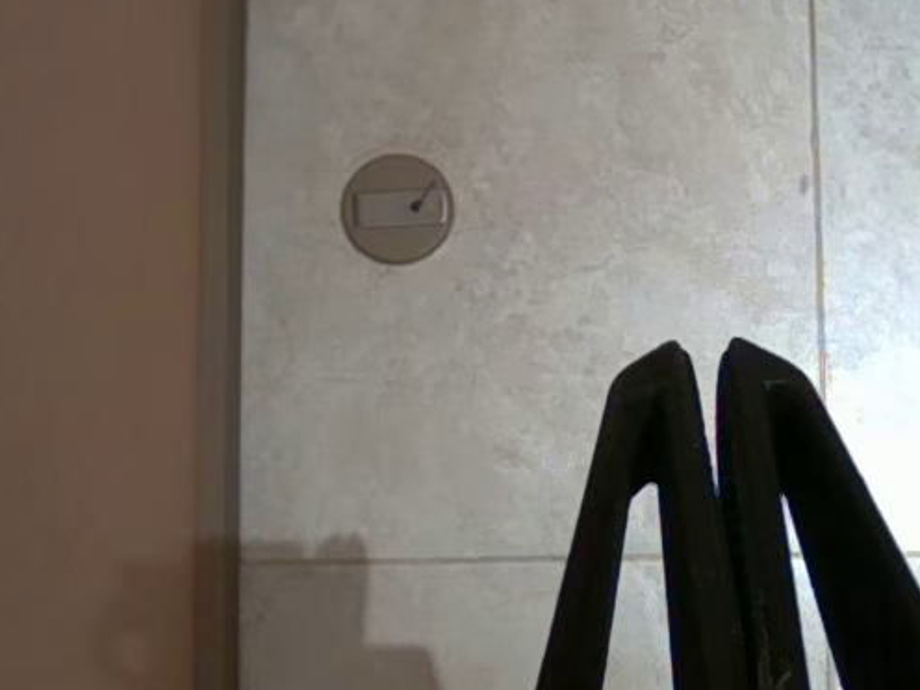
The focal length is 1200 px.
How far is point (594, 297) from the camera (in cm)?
63.1
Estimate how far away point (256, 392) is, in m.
0.629
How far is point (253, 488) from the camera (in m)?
0.624
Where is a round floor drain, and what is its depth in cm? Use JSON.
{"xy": [396, 199], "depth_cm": 63.6}
